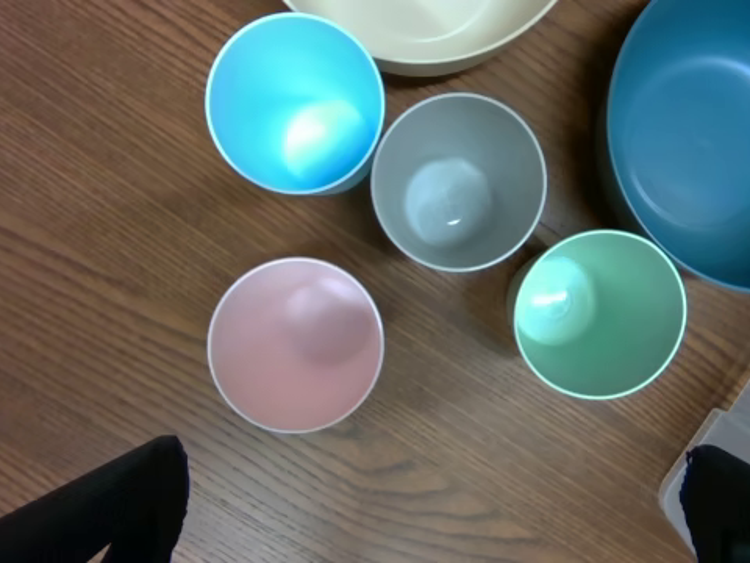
Q1. Which way should the mint cup at column 596, row 299 slide to get closer to the centre of the photo, right or left?
A1. left

Q2. Which horizontal direction in the camera image points from the light blue cup at column 292, row 94 toward the mint cup at column 596, row 299: right or left?
A2. right

Q3. Viewing this photo on a small screen that starts at the top and scrolls down, which of the light blue cup at column 292, row 94 or the mint cup at column 596, row 299 comes into view first?
A3. the light blue cup

